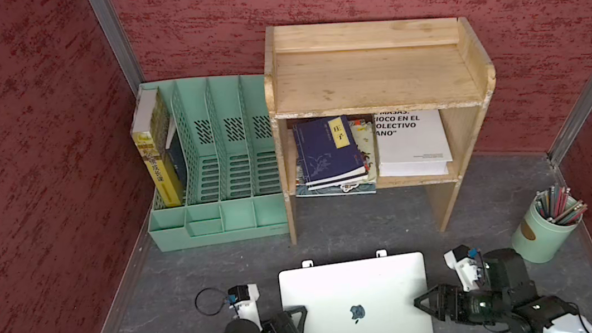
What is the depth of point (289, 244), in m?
1.03
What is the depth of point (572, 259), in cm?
100.9
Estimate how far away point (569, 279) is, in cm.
97.7
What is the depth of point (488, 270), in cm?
69.9
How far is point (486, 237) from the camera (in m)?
1.05
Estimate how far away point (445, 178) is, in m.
0.89
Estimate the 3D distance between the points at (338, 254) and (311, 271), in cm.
17.9
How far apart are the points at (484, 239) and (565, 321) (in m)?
0.47
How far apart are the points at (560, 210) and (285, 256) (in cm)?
67.1
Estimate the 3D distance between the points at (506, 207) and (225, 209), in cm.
75.4
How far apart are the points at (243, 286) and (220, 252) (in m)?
0.29
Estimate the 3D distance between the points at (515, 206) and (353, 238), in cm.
46.0
